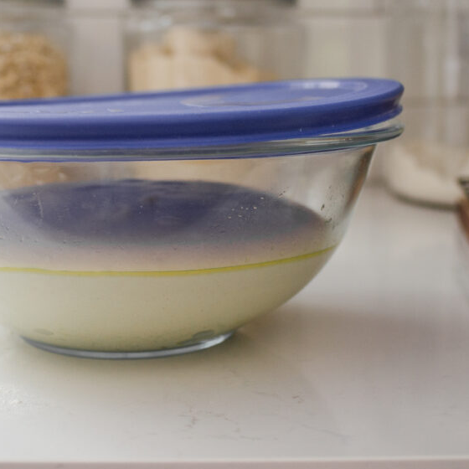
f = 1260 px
Is the surface at (214, 404) at less than 100 centimeters from the camera?
A: Yes B: No
A
From the camera's point of view, is the jar with white contents at pixel (211, 30) or the blue plastic lid at pixel (132, 117) farther away?
A: the jar with white contents B: the blue plastic lid
A
Based on this photo, what's the distance between the jar with white contents at pixel (211, 30) and the blue plastic lid at pixel (132, 117)?
A: 43 centimeters B: 84 centimeters
A
Please verify whether the lens is less than 100 centimeters from the glass mixing bowl.
A: Yes B: No
A
What's the 3D distance the glass mixing bowl at pixel (129, 203) to the surface at (257, 226)?
A: 4 centimeters B: 6 centimeters
B
What's the range from the camera to the surface at (171, 151)?
A: 32 centimeters B: 18 centimeters C: 57 centimeters
C
